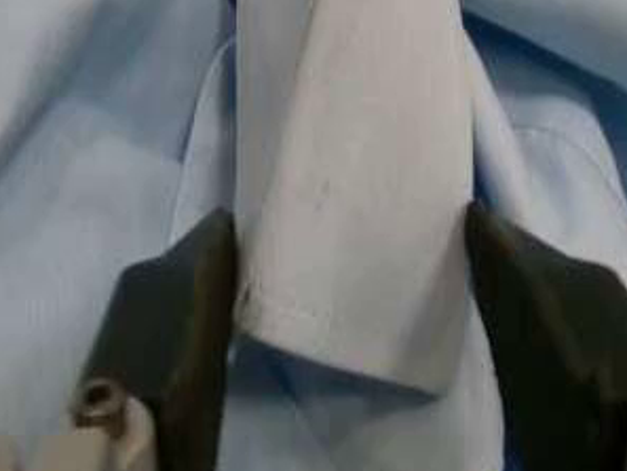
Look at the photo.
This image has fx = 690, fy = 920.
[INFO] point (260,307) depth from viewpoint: 0.127 meters.
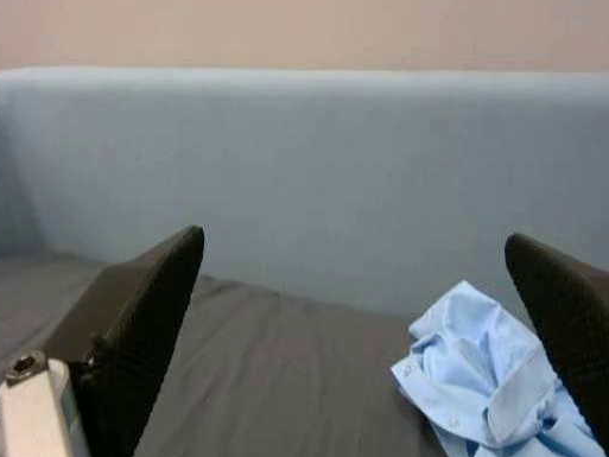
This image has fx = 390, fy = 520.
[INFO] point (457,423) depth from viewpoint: 0.392 meters.
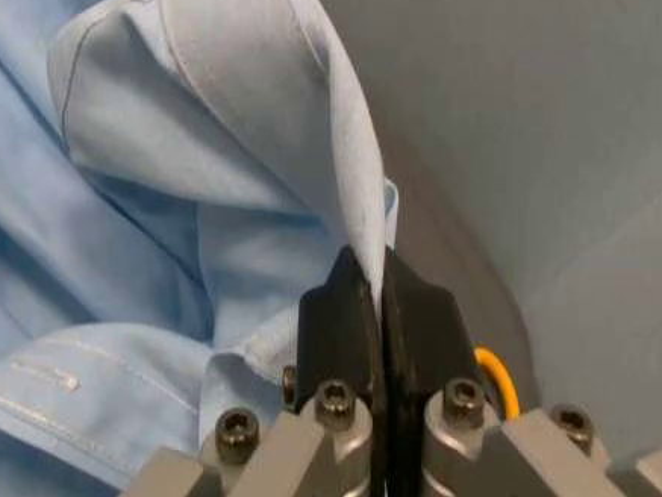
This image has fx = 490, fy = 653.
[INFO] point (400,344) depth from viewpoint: 0.104 meters.
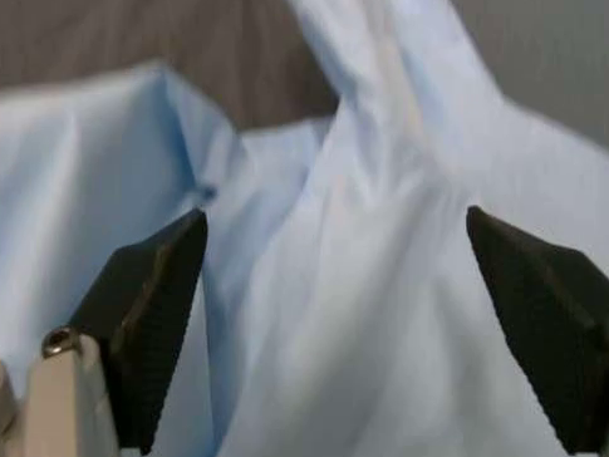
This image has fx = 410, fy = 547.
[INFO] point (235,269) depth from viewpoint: 0.212 meters.
